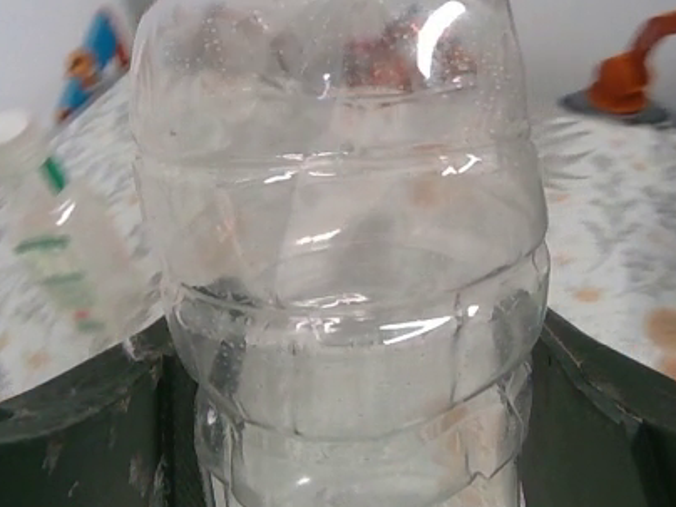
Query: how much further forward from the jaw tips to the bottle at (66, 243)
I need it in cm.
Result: 20.5cm.
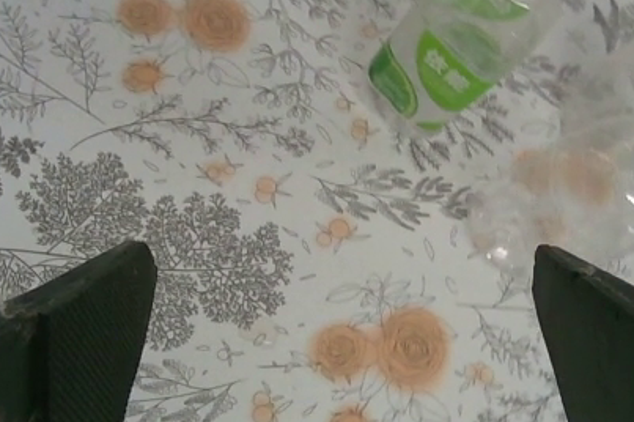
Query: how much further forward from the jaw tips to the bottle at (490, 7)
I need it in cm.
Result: 14.5cm.
